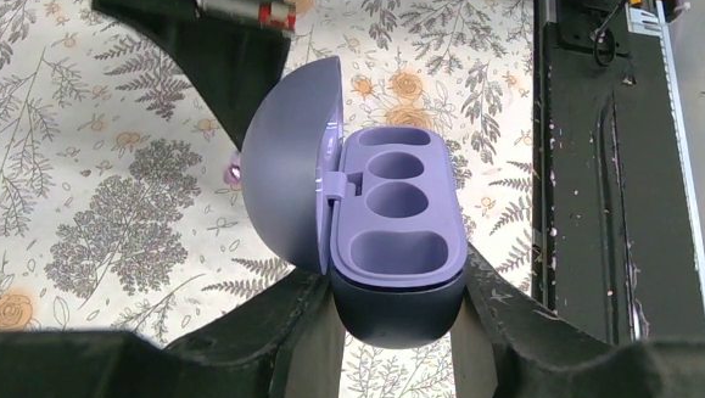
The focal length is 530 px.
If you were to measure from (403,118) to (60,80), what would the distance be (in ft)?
0.911

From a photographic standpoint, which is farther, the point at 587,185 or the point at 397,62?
the point at 397,62

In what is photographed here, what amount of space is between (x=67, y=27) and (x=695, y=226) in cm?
55.4

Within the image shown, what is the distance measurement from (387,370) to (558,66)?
315 mm

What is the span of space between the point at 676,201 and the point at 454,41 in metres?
0.240

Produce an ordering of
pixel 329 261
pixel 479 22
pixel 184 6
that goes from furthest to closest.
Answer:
pixel 479 22
pixel 184 6
pixel 329 261

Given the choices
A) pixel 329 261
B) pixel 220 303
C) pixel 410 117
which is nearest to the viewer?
pixel 329 261

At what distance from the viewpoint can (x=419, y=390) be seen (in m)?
0.350

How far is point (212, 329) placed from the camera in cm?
8.4

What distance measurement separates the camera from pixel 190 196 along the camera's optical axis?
15.80 inches

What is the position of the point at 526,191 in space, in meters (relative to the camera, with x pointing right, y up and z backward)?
(0.143, 0.006, -0.416)

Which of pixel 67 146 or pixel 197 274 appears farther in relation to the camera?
pixel 67 146

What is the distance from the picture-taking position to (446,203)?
11.2 cm

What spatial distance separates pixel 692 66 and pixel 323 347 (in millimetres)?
537

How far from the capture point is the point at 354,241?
0.106 meters

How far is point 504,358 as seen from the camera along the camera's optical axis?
6.6 centimetres

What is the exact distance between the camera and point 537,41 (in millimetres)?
497

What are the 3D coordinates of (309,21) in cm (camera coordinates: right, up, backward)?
(-3.8, 16.2, -47.9)

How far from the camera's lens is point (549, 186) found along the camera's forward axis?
16.53 inches

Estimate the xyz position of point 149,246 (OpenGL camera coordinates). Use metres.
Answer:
(-0.142, -0.033, -0.385)

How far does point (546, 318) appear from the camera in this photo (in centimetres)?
8.6

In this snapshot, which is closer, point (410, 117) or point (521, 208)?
point (521, 208)
